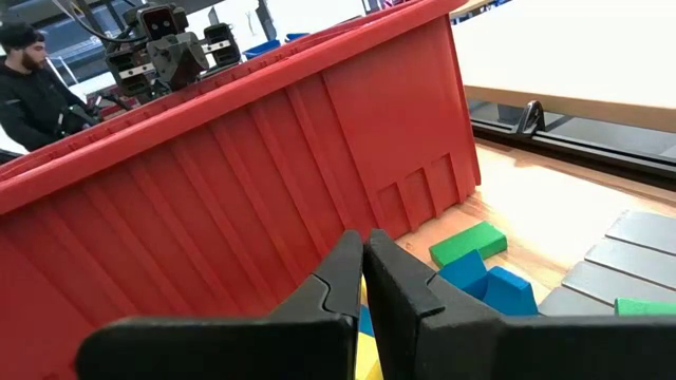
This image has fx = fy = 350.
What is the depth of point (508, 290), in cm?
23.4
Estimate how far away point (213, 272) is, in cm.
27.0
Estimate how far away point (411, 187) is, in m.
0.339
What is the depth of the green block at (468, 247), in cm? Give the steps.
Physical size ≈ 6.4 cm
Endpoints: (436, 263), (500, 232)
Apparent size = √((500 − 436)² + (263 − 232)²) = 71 px
Depth = focal length × physical size / apparent size = 350 × 6.4 / 71 = 31.5 cm
